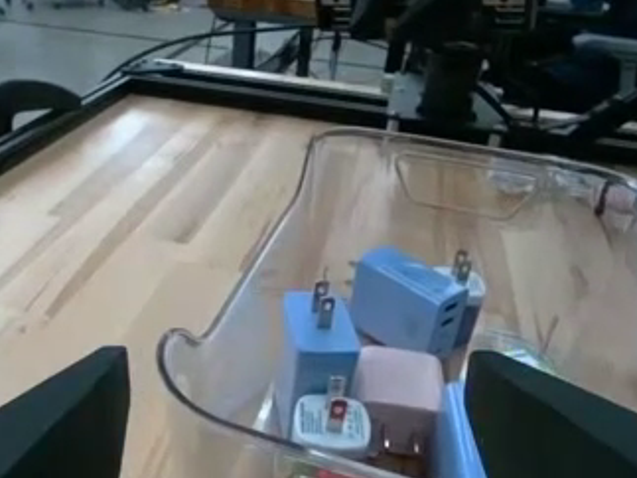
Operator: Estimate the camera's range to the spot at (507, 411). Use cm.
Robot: approximately 9.5 cm
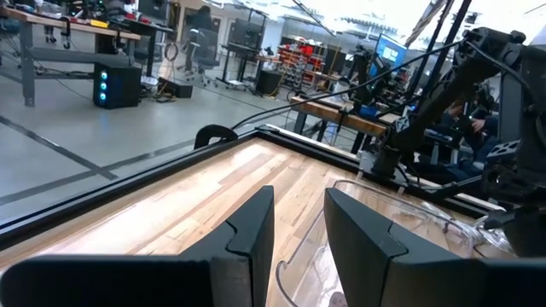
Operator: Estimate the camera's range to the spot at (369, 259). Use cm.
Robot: approximately 6.7 cm
